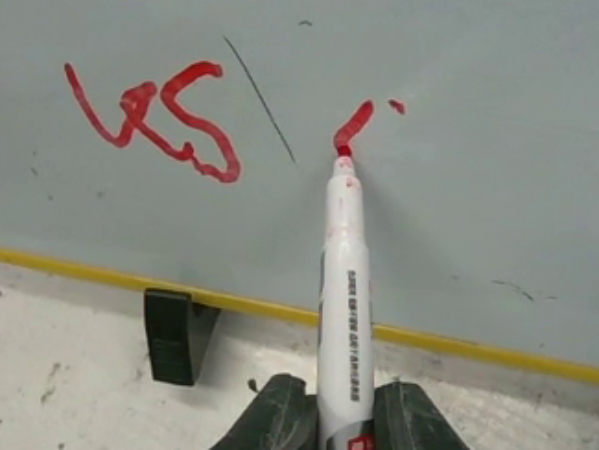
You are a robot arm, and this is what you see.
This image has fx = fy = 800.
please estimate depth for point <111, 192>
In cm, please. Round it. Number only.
23
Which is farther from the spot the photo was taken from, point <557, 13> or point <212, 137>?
point <212, 137>
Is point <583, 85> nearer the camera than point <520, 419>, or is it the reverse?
point <583, 85>
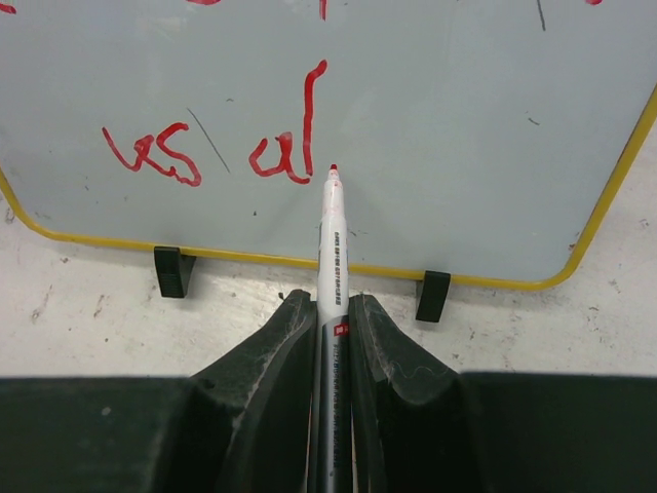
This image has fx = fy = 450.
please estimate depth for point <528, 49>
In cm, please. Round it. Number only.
15
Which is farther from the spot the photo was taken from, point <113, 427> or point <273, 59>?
point <273, 59>
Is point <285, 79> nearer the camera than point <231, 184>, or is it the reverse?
point <285, 79>
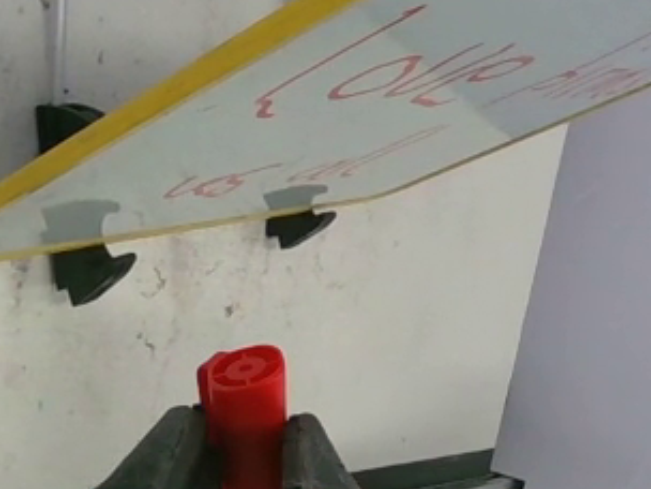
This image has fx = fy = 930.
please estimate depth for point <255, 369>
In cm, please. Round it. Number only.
13
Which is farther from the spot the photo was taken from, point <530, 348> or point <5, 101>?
point <530, 348>
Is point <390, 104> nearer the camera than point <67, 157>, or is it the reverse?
point <67, 157>
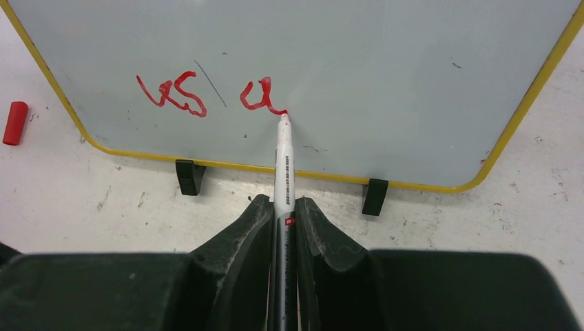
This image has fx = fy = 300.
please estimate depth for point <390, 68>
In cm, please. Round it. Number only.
16
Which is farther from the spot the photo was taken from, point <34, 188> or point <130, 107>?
point <34, 188>
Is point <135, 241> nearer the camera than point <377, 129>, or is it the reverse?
point <377, 129>
